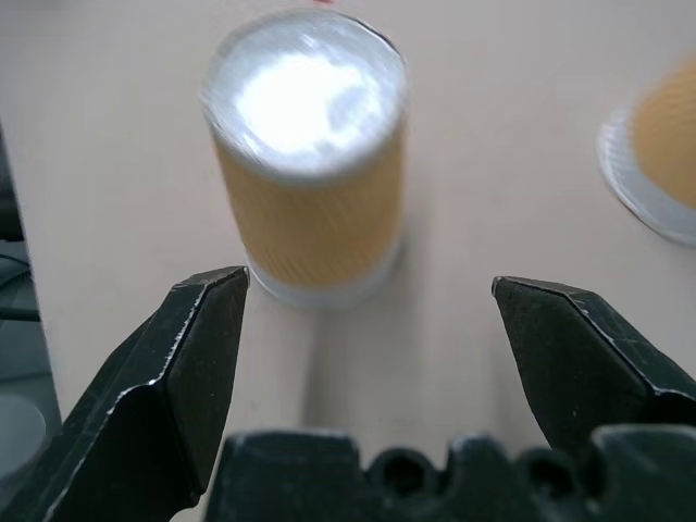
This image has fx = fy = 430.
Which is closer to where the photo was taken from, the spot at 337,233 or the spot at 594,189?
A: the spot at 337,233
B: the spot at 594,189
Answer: A
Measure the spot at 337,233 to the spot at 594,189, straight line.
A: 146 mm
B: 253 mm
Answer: A
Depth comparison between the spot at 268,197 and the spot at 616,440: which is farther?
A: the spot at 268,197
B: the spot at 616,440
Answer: A
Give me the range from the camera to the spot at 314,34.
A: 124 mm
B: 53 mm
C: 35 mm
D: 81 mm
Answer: A
